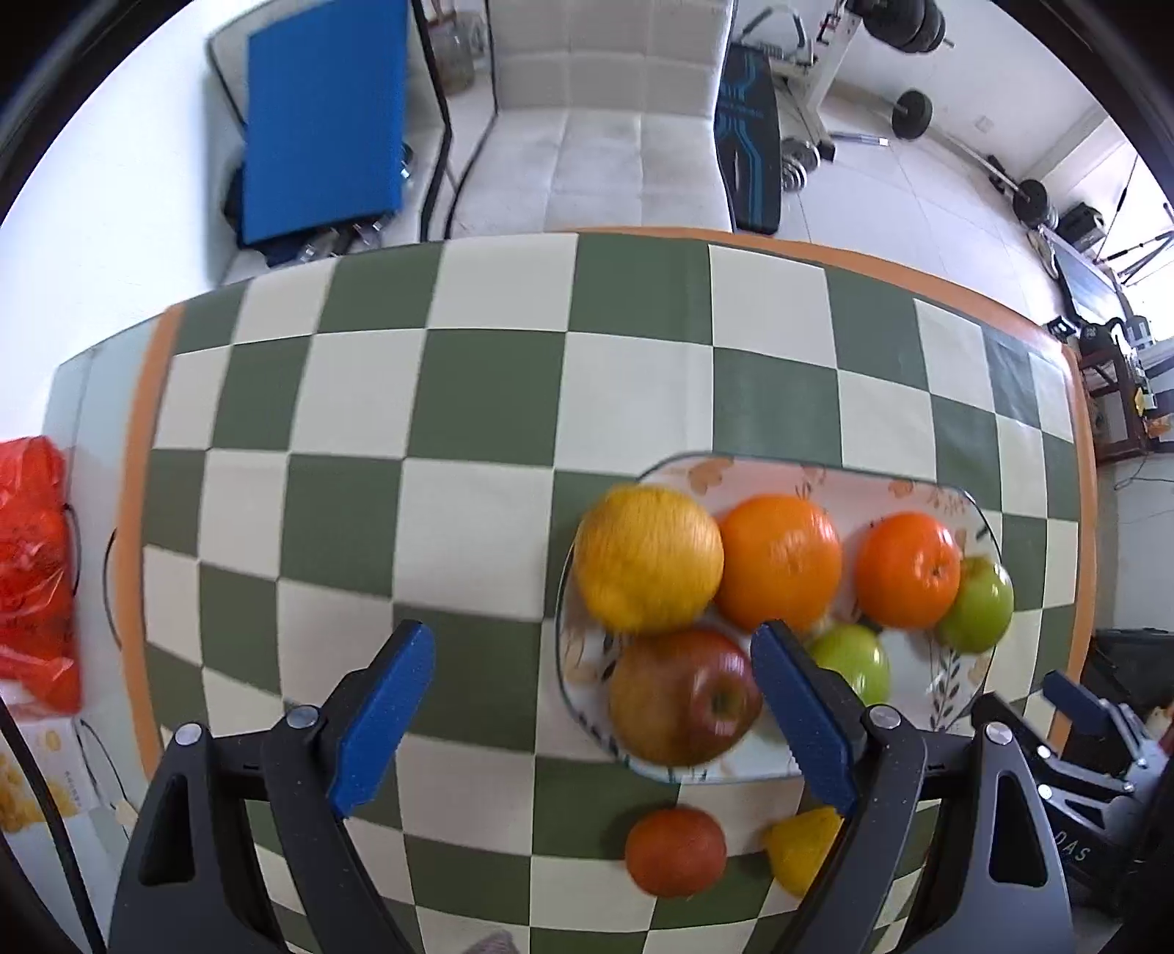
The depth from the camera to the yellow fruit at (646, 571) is 15.0 centimetres.
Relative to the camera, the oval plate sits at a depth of 20.4 centimetres.
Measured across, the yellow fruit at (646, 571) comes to 5.4 centimetres.
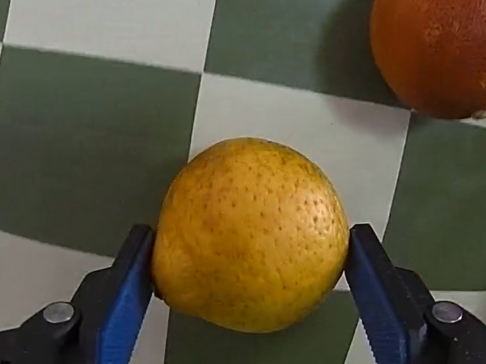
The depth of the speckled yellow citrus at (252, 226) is 8.7 centimetres.
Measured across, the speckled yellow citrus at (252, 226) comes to 4.7 centimetres.
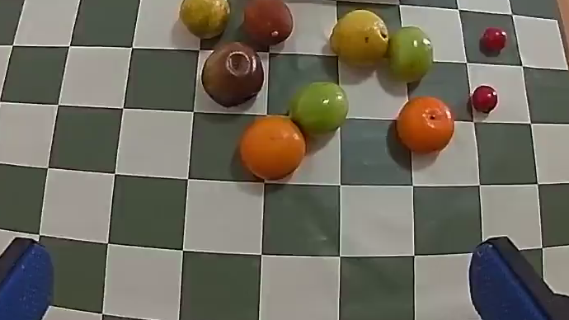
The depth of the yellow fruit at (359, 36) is 53.4 centimetres.
